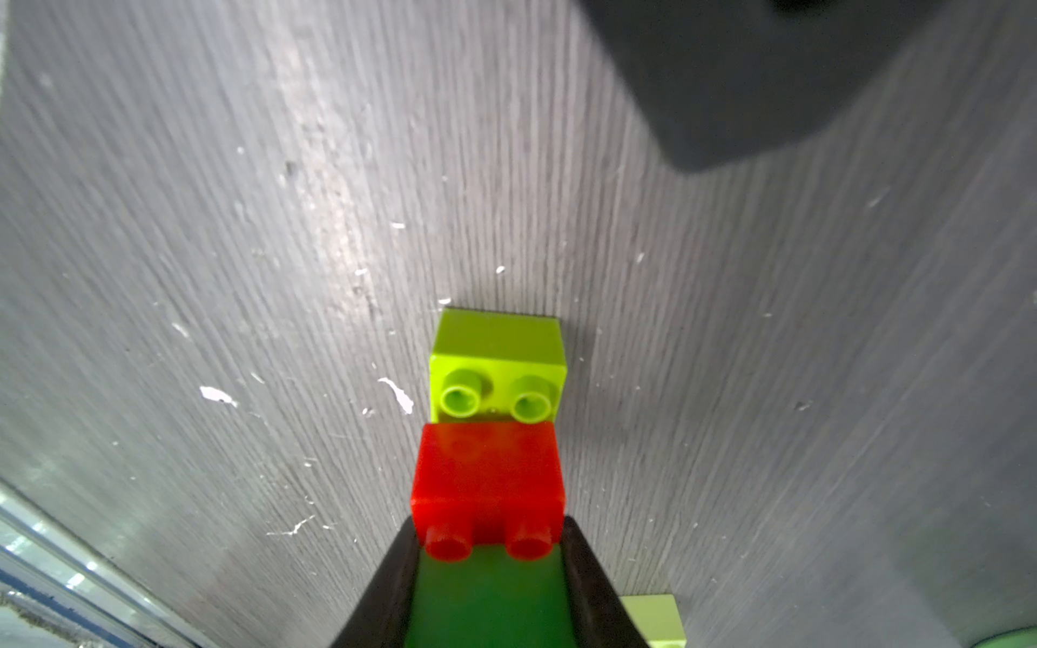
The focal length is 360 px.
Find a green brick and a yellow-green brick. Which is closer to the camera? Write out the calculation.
Green brick: at (498, 354), depth ≈ 8.4 cm
Yellow-green brick: at (653, 613), depth ≈ 18.6 cm
Depths: 8.4 < 18.6
Closer to the camera: green brick
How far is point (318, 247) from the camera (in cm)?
8.9
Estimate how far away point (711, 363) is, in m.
0.10
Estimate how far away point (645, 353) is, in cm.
10.3
